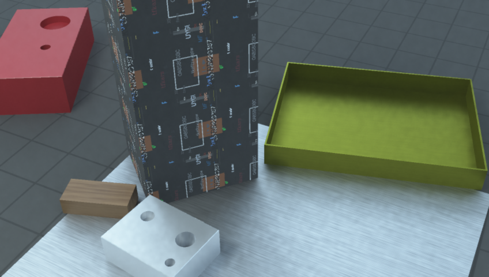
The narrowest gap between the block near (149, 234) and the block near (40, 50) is 8 inches.
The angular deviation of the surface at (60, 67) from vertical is 90 degrees.
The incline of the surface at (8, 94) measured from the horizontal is 90 degrees.
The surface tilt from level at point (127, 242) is 0 degrees.
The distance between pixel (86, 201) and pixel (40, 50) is 10 inches.
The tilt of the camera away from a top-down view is 52 degrees.
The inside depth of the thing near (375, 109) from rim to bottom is 1 inch.
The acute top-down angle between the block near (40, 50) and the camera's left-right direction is 88 degrees.
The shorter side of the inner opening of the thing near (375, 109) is 6 inches.
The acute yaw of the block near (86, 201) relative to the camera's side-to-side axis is 8 degrees.
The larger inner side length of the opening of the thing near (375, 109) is 8 inches.
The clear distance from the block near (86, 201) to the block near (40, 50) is 5 inches.
